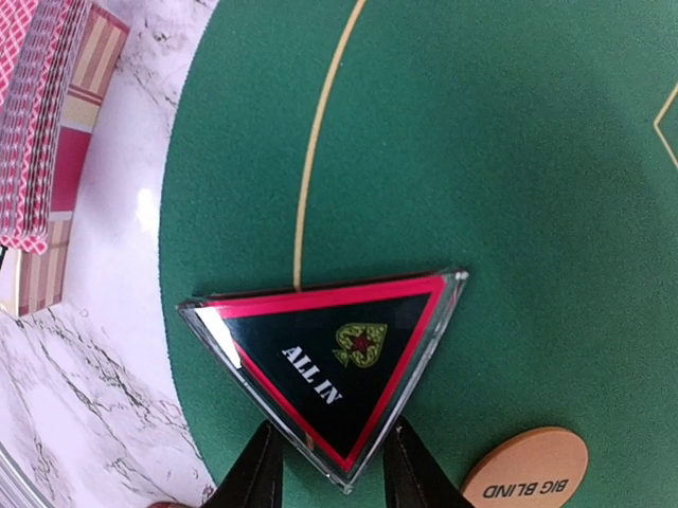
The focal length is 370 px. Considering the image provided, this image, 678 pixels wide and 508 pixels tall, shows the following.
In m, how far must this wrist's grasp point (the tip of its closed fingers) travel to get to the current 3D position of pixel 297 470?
0.019

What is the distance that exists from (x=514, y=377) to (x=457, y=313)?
28 millimetres

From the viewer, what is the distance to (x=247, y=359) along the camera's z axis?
0.086 meters

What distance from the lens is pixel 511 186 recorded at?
8.5 cm

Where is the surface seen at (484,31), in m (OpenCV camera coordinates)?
(0.041, -0.059, 0.079)

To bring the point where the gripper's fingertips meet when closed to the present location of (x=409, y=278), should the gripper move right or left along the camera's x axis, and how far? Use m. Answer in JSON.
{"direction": "right", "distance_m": 0.017}

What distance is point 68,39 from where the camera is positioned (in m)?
0.062

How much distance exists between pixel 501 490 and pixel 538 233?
0.273ft

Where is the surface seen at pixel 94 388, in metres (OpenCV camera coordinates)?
(-0.079, 0.046, 0.099)

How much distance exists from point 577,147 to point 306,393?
9.8 centimetres

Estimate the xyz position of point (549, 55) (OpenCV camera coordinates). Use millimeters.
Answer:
(61, -55, 79)

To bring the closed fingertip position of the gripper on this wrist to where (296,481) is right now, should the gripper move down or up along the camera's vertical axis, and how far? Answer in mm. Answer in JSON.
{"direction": "down", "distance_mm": 19}

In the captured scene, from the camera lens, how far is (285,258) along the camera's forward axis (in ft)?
0.292

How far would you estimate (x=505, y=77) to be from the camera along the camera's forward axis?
8.1 cm

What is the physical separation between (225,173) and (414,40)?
5.9 cm

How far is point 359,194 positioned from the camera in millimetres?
86

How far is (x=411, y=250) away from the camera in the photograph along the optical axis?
0.088 metres

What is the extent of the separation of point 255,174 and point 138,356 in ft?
0.212

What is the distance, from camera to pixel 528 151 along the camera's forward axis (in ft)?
0.273

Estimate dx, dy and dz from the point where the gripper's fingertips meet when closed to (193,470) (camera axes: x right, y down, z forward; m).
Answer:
(-0.047, 0.022, 0.008)

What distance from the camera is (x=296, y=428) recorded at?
0.289ft

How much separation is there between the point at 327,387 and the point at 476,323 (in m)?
0.042
